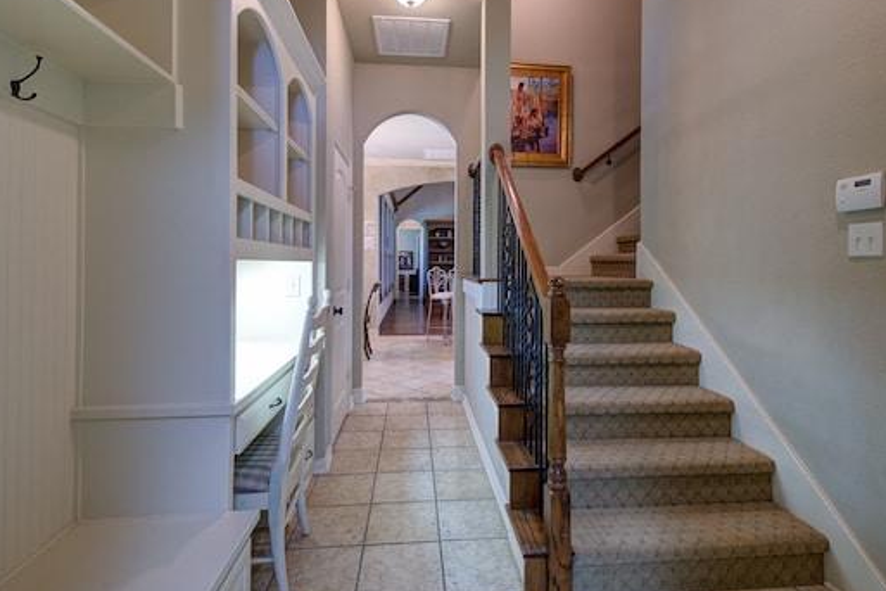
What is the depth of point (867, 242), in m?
1.554
